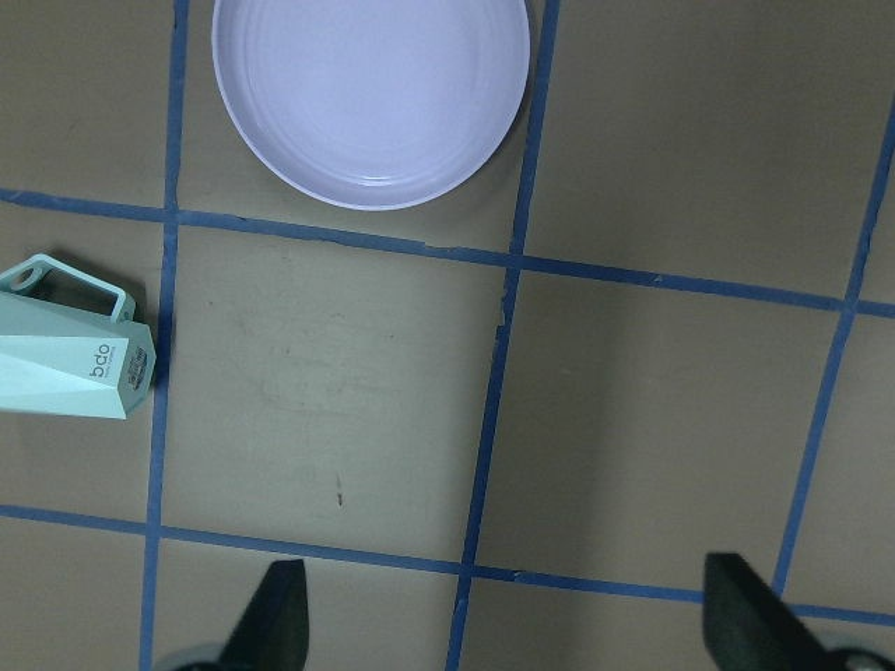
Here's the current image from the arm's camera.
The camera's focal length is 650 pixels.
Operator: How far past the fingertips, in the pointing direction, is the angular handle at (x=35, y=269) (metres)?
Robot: 0.298
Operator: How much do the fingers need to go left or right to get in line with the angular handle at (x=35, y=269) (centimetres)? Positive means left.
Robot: 30.4
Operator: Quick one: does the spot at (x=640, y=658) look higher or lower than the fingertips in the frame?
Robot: lower
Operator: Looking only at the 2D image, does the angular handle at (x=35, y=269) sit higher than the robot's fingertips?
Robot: yes
